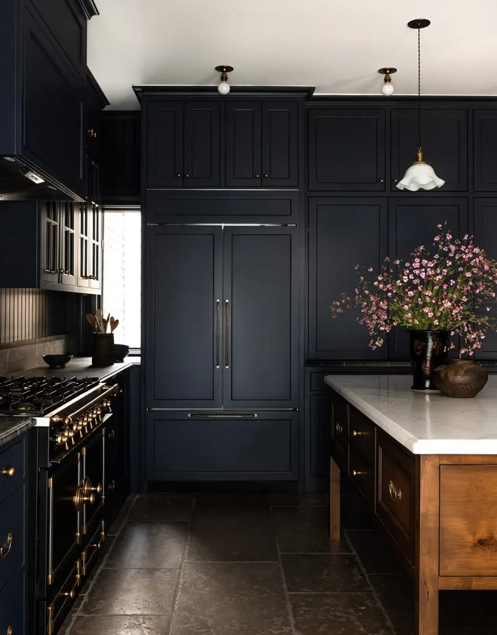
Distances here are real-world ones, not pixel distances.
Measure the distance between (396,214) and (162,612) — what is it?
307cm

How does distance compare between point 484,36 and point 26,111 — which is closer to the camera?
point 26,111

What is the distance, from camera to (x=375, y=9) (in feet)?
10.3

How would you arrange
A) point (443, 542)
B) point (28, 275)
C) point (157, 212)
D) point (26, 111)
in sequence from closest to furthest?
point (443, 542)
point (26, 111)
point (28, 275)
point (157, 212)

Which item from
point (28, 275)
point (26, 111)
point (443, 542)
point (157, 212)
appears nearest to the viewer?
point (443, 542)

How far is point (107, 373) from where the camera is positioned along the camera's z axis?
365 cm

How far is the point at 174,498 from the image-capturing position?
166 inches

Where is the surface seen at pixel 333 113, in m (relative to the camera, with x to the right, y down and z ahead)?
(0.61, -1.46, 4.46)

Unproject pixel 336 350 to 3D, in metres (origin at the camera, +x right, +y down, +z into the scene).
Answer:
(0.63, 0.24, 4.46)

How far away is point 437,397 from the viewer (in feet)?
8.77

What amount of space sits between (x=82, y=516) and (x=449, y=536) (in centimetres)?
166

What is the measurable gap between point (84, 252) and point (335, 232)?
1.76 metres

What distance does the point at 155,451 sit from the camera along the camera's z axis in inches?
170

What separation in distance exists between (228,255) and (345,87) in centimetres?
140

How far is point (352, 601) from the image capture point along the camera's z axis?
2.73 m

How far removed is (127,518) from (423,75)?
11.1ft

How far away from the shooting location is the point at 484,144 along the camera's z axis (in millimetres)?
4473

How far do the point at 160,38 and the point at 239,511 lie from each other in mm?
2888

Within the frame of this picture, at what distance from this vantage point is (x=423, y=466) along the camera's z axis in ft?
5.88

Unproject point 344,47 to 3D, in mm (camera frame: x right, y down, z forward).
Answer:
(555, -1570, 3609)

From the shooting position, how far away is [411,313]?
2.81 m

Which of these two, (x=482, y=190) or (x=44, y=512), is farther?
(x=482, y=190)

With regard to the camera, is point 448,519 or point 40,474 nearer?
point 448,519
